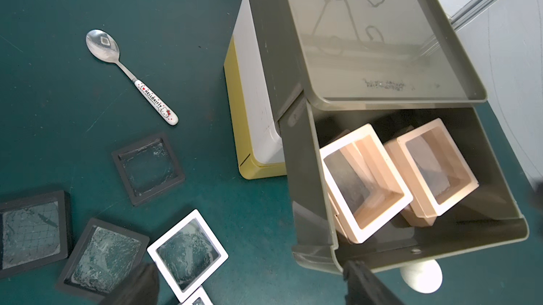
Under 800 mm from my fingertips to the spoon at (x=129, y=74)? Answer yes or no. yes
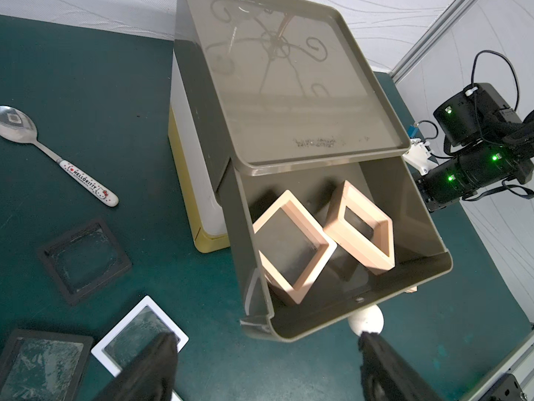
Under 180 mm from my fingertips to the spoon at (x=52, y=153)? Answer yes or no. no
